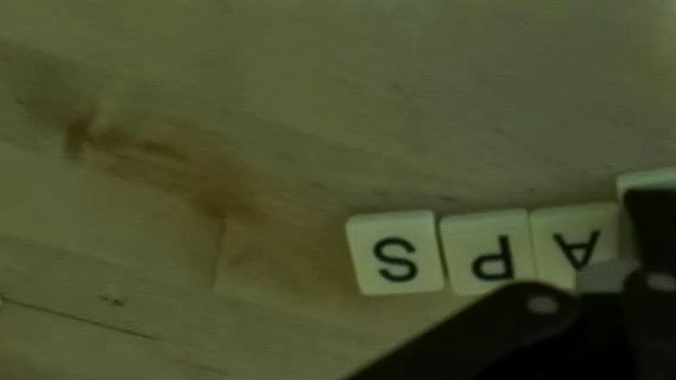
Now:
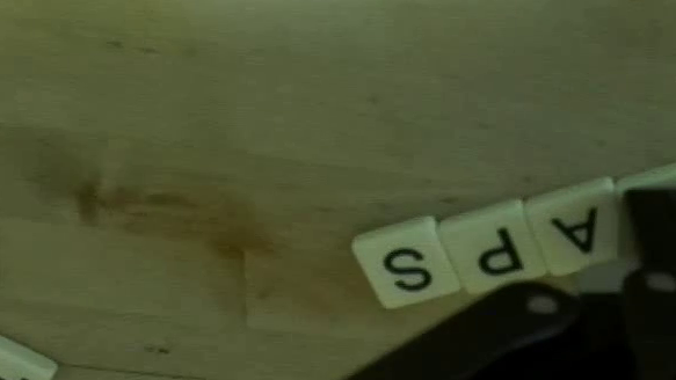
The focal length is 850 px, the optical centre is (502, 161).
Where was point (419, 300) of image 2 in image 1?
[399, 292]
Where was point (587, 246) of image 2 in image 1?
[582, 265]
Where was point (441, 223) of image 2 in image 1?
[440, 219]
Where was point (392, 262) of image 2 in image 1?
[382, 250]
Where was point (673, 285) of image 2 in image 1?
on the gripper
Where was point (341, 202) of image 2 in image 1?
[339, 181]
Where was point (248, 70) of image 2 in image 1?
[277, 33]
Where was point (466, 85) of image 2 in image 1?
[491, 88]
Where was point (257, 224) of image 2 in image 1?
[249, 189]
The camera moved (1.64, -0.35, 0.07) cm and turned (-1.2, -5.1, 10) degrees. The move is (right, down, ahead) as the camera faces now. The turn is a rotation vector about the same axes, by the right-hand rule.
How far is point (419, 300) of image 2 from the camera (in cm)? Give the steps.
Match in image 1: (399, 292)
Lens distortion: small
Corrected for the turn = (399, 292) rotated by (1.2, 5.1, -10) degrees = (497, 282)
Shift in x = 497 - 419 = 78 px
Pixels from centre = 497 - 502 = -5 px
Depth = (focal length * move right - pixels from centre * move ahead) / shift = (850 * 1.64 - (-5) * 0.07) / 78 = (1394 - (-0.35)) / 78 = 1394.35 / 78 = 17.9 cm
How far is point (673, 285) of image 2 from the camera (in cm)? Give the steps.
Match in image 1: it moves with the camera, so can't triangulate
Depth ≈ 12.6 cm
